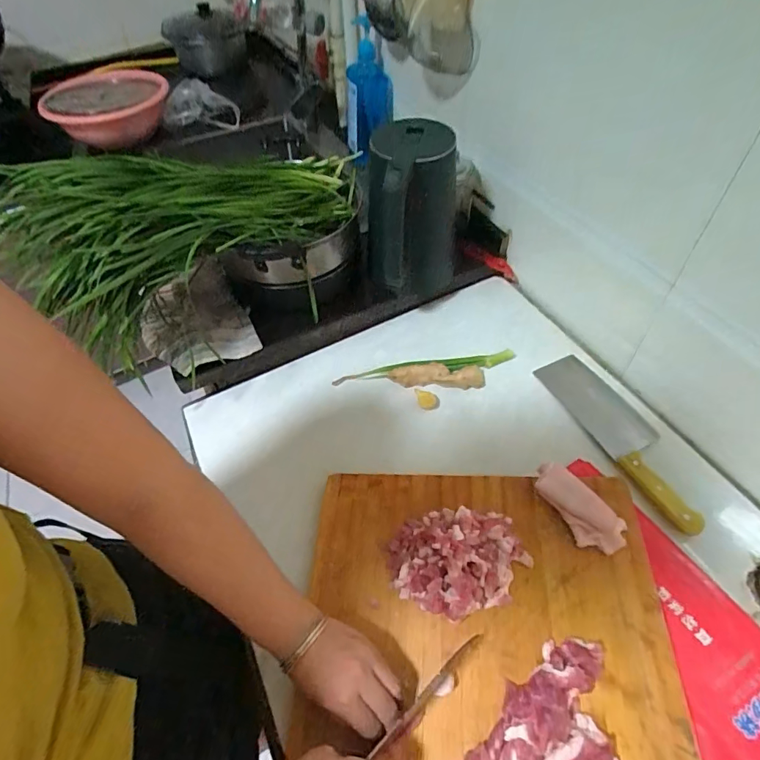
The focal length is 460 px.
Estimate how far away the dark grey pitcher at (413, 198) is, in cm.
72.9
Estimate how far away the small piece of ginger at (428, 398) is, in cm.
68.2
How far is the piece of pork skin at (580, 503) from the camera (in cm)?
51.2
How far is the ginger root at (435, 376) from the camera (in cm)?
69.2
